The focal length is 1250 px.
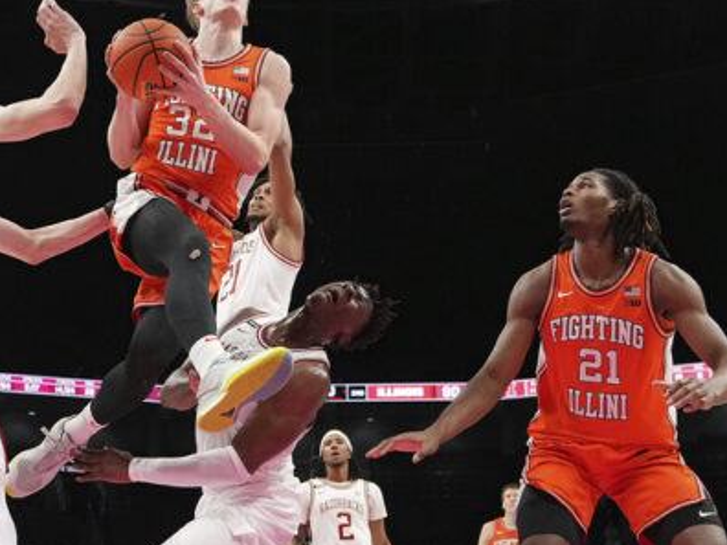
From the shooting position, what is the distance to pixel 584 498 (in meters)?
5.16

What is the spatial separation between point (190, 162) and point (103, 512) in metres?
28.3

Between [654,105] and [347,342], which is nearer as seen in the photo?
[347,342]

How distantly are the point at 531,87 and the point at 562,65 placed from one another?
1.16 meters

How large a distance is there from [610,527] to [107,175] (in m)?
15.3

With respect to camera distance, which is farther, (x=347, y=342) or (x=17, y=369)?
(x=17, y=369)

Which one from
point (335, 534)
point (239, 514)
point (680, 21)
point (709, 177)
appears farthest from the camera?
point (709, 177)

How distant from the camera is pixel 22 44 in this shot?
24.1m

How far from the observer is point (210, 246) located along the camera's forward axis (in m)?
4.89

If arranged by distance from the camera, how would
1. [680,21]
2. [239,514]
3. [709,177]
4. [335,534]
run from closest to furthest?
[239,514], [335,534], [680,21], [709,177]

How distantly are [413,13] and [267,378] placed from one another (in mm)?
20193

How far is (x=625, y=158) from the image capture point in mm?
29522

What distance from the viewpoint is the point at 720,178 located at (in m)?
29.9

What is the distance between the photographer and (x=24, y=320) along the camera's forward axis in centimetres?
3095

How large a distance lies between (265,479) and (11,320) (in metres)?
27.3

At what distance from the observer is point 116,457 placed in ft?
15.2

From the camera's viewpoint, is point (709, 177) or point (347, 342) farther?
point (709, 177)

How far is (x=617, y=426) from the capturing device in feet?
16.9

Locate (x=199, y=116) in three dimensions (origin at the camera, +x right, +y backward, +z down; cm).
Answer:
(-66, -500, -63)

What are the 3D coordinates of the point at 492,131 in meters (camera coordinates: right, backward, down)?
(2.92, -29.20, -3.21)

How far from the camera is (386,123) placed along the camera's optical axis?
28.5 meters

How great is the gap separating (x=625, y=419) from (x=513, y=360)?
51cm

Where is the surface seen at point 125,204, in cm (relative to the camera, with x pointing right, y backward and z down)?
(-97, -503, -28)
